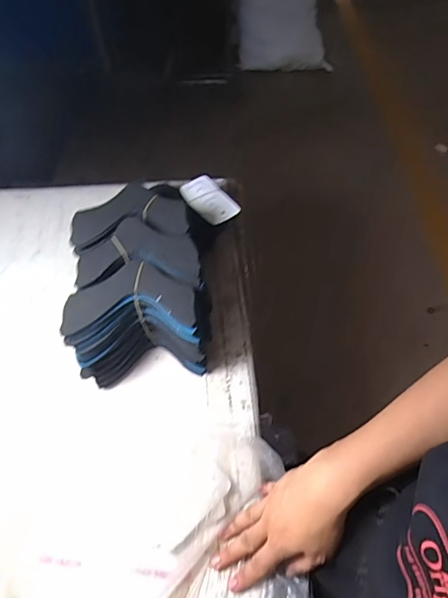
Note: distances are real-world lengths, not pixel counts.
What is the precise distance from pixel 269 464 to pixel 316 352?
1.370 m

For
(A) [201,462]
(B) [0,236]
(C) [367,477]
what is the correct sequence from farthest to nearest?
1. (B) [0,236]
2. (A) [201,462]
3. (C) [367,477]

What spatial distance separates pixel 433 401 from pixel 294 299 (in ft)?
4.999

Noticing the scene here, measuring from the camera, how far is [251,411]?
58.9 centimetres

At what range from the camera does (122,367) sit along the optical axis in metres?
0.601

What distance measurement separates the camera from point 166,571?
0.489m

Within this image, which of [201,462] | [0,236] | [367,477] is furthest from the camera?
[0,236]

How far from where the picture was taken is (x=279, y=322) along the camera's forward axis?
6.277 ft

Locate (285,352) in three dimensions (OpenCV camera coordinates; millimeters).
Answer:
(266, 235, 1886)

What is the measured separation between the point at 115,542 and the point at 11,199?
63.1 centimetres

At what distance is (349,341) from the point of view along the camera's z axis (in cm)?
179.2

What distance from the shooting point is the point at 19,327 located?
0.676 m

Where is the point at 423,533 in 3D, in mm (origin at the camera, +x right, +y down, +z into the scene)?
(129, 151, 280)

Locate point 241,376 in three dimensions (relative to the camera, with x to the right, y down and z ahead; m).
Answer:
(0.025, 0.109, 0.614)

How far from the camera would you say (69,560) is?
1.632ft

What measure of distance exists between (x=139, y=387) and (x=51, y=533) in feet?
0.666

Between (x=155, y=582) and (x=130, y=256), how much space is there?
0.379 m

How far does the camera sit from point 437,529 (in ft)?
0.897

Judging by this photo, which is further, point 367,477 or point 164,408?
point 164,408

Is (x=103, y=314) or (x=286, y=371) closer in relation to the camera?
(x=103, y=314)

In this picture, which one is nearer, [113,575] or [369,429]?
[369,429]

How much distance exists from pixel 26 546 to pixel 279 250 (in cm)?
154.8

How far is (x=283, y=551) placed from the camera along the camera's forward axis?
1.441ft
